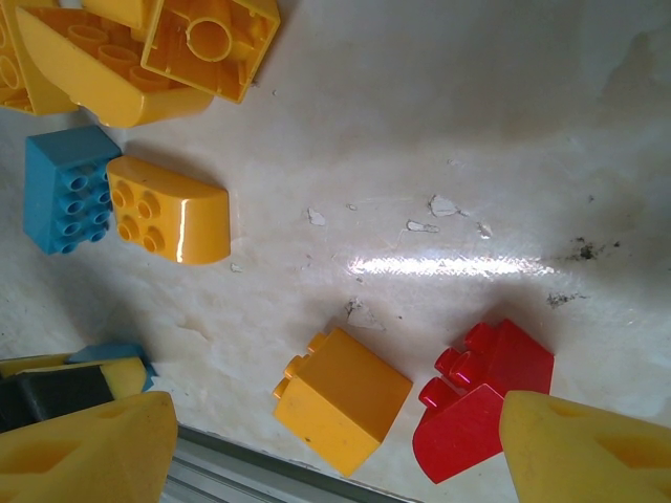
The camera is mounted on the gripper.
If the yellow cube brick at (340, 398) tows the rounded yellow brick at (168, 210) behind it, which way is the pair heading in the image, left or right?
Right

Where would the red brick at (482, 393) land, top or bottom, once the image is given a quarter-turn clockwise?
Bottom

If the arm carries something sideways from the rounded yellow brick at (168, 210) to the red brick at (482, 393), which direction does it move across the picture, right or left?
Right

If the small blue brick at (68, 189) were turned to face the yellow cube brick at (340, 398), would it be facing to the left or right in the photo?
Right

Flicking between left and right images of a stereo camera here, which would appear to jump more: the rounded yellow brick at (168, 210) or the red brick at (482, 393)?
The red brick

